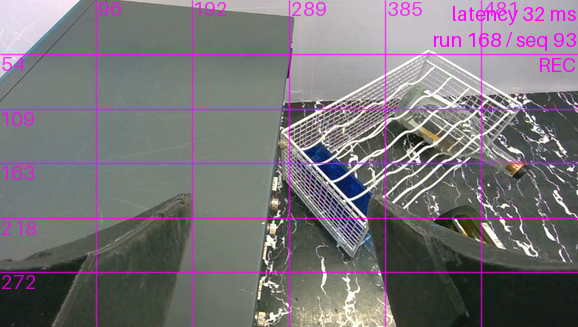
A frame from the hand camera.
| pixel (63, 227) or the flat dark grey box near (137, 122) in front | Pixel (63, 227) |
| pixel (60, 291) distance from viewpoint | 6 cm |
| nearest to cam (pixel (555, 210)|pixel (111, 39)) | Pixel (111, 39) |
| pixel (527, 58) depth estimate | 65 cm |
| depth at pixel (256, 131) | 27 cm |
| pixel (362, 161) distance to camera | 61 cm |
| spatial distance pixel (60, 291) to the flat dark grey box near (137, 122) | 24 cm |
